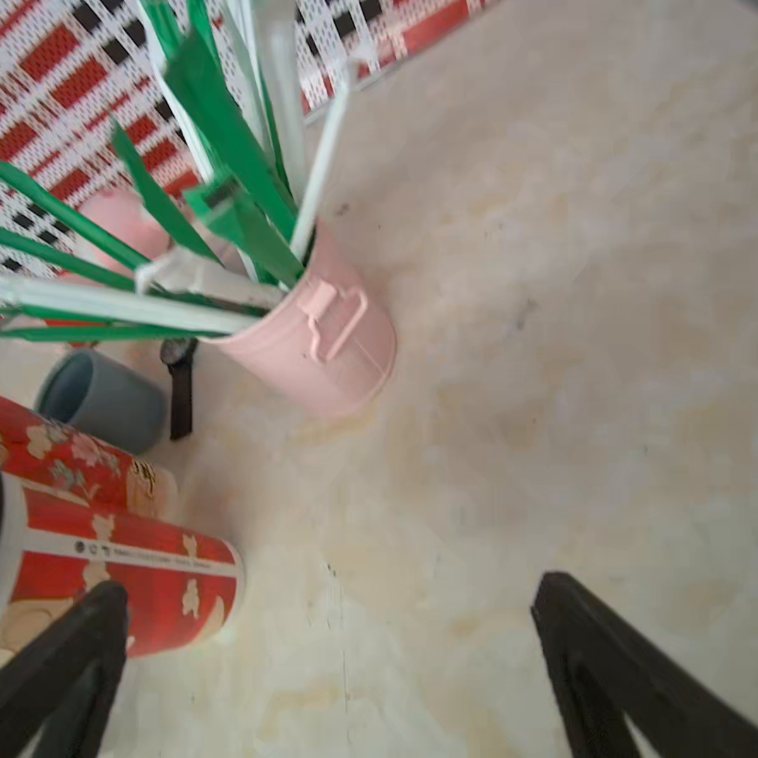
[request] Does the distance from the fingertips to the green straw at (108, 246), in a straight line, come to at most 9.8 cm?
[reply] no
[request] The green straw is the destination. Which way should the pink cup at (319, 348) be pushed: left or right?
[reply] left
